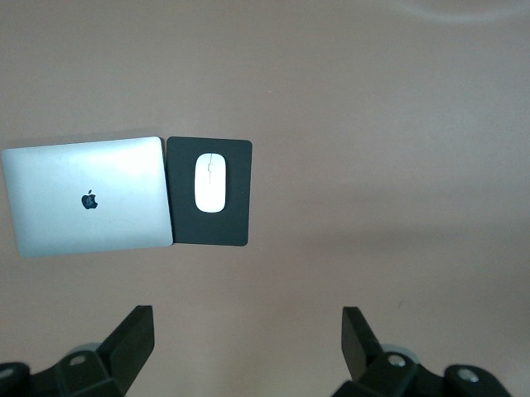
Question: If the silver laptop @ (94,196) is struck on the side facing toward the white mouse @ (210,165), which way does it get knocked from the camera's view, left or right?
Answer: Left.

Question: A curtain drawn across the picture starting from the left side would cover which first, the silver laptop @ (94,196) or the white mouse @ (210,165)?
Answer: The silver laptop.

